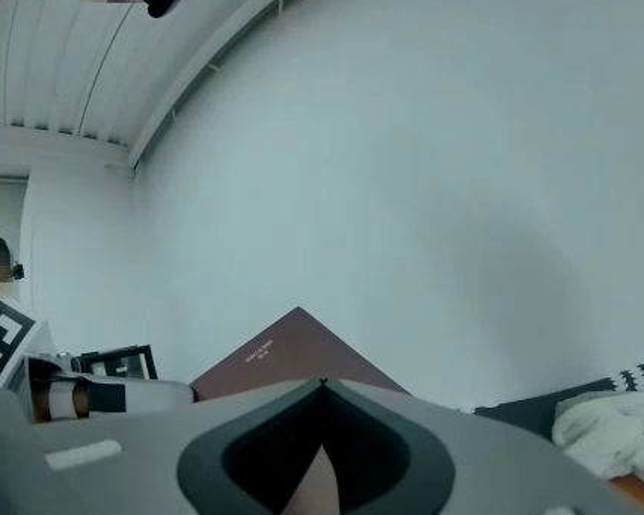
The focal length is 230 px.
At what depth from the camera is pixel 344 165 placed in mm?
749

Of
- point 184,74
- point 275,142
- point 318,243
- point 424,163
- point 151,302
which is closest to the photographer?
point 424,163

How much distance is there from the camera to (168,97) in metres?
1.36

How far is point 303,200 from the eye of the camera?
0.84 m

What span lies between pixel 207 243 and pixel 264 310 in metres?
0.55

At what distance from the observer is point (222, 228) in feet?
3.63

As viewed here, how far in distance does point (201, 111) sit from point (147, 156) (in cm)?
104.8

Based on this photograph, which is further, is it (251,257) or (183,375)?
(183,375)

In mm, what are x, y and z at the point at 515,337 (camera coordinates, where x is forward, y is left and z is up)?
(464, -500, -202)

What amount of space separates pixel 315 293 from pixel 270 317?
0.837 feet

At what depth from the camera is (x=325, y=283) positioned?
777 mm

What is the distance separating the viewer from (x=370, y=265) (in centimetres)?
69.3

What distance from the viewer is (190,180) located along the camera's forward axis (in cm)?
132.0

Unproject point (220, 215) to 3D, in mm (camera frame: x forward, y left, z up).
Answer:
(1119, 522, 221)

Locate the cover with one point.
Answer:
[288,348]

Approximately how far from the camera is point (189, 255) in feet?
4.25

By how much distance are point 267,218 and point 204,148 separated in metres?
0.78

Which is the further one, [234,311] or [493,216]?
[234,311]
